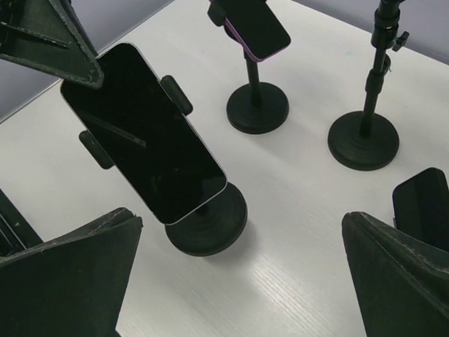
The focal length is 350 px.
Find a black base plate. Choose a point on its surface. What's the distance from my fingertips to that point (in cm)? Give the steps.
Where the fingertips would meet: pixel (240, 211), depth ≈ 14.9 cm
Black base plate: pixel (363, 153), depth ≈ 55.4 cm
Forward = object depth - fingertip depth = 55.4 - 14.9 = 40.5 cm
Right of the fingertips ≈ 18.6 cm
Down from the fingertips ≈ -4.1 cm
Straight-line distance = sqrt(forward^2 + right^2 + down^2) = sqrt(40.5^2 + 18.6^2 + (-4.1)^2) = 44.8 cm
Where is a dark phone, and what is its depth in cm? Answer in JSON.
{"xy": [424, 208], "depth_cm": 41.2}
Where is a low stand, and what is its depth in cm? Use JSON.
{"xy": [257, 103], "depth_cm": 62.2}
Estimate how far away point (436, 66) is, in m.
0.647
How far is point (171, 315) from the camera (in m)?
0.476
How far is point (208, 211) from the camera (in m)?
0.448
